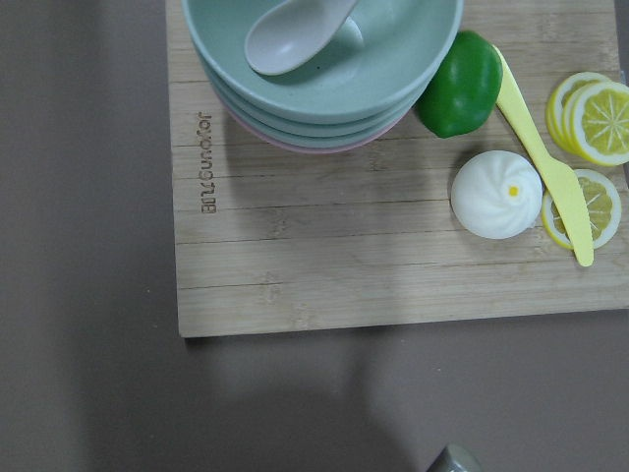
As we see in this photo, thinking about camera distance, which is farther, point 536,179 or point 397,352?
point 397,352

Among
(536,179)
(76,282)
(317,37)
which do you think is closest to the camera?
(317,37)

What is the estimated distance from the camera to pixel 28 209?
0.320 metres

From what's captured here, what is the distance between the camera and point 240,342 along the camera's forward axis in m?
0.325

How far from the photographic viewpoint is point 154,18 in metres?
0.331

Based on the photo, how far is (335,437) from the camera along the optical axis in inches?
12.87

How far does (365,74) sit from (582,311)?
0.792 feet

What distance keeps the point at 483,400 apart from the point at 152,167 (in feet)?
0.966

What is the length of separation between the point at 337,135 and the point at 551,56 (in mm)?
203

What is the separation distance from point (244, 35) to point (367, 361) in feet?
0.756

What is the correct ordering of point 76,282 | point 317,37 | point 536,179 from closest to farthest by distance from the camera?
1. point 317,37
2. point 536,179
3. point 76,282

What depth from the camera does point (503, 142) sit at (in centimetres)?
32.6

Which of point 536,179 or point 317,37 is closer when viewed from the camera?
point 317,37

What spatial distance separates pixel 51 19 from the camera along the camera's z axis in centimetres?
32.6

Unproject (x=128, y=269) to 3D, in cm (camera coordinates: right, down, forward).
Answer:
(-13.3, 2.5, 32.3)

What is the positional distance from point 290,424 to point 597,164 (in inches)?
11.38

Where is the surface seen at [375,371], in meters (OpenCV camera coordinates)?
(0.044, 0.099, 0.330)

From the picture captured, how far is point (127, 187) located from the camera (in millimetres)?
325

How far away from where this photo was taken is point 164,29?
33.1 cm

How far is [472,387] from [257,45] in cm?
27.5

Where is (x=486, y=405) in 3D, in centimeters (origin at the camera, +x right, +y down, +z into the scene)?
(12.6, 12.6, 33.4)

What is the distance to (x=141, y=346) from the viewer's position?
1.054 feet

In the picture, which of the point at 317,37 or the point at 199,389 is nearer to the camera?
the point at 317,37
